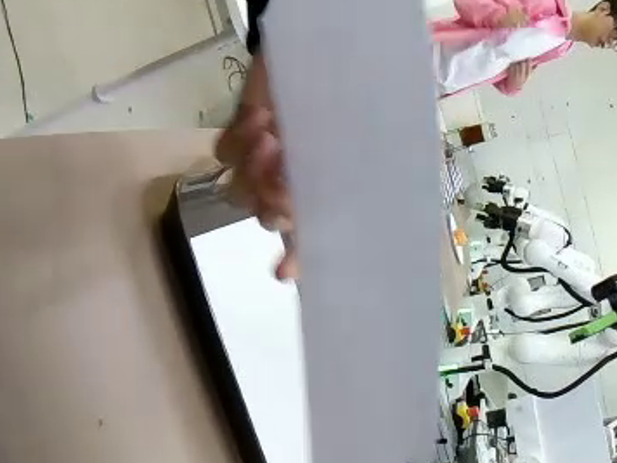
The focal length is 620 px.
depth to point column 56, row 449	31.4 centimetres.
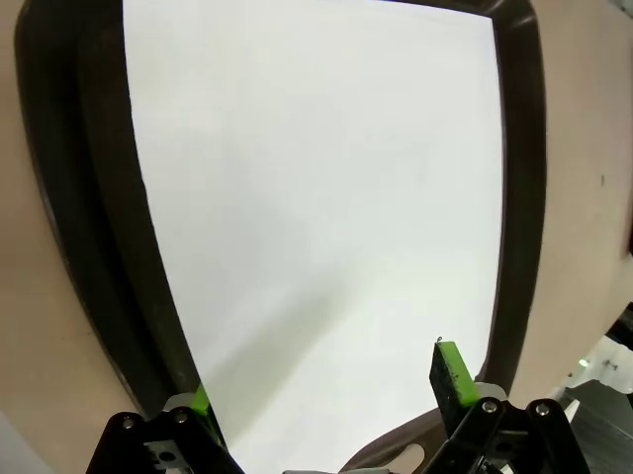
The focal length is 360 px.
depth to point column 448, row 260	23.6 centimetres.
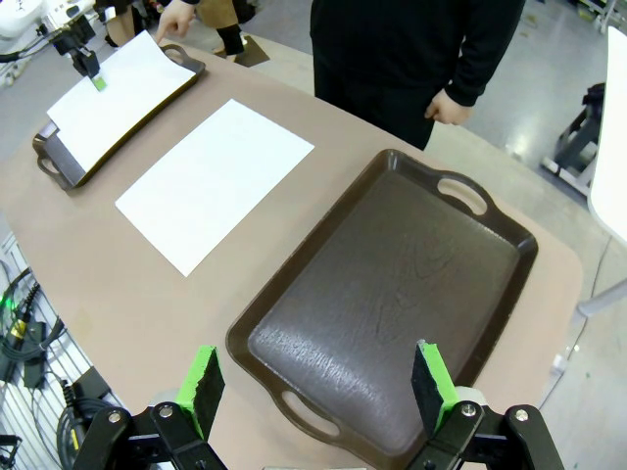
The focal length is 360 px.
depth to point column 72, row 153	56.7 centimetres.
